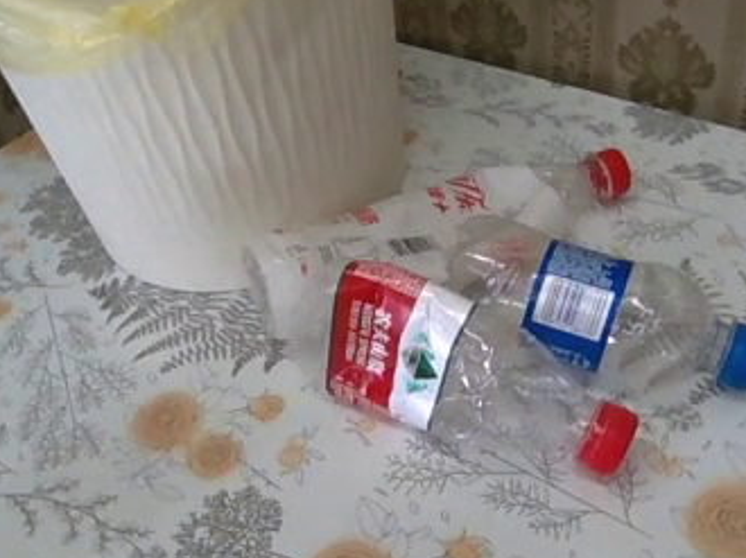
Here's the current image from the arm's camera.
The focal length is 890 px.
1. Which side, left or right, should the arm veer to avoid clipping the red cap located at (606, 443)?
left
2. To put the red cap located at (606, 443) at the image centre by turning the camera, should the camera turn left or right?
right
